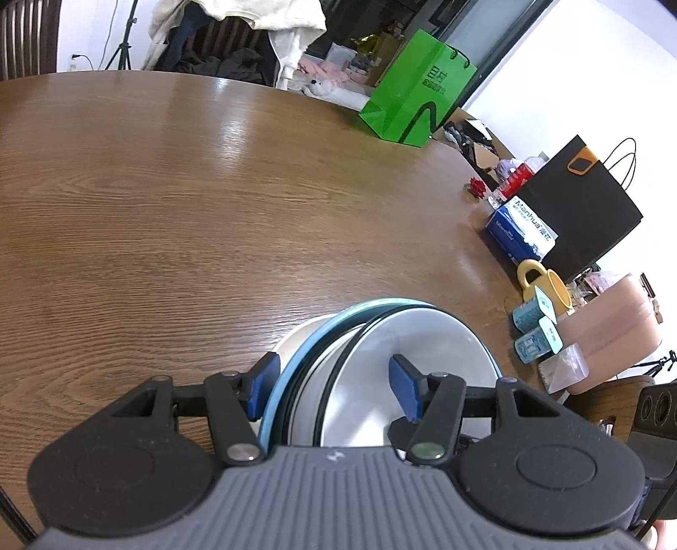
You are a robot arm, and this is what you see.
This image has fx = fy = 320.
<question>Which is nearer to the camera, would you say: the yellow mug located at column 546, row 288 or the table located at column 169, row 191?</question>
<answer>the table</answer>
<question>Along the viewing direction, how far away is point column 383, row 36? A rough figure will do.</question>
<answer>around 314 cm</answer>
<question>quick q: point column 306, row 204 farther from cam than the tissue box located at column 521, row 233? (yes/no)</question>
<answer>no</answer>
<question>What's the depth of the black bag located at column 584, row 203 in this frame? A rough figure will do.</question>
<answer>around 56 cm</answer>
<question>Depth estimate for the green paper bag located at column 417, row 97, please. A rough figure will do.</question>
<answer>around 62 cm</answer>
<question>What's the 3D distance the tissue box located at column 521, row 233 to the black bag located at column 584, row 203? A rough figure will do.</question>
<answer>around 20 cm</answer>
